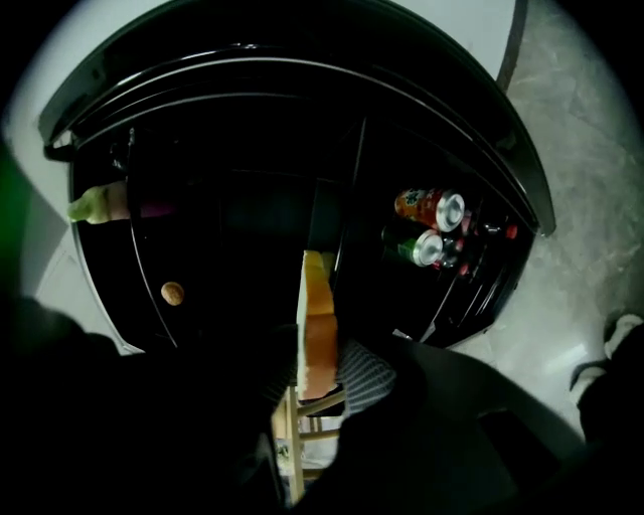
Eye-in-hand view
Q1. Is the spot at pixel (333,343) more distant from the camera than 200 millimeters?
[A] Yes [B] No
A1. B

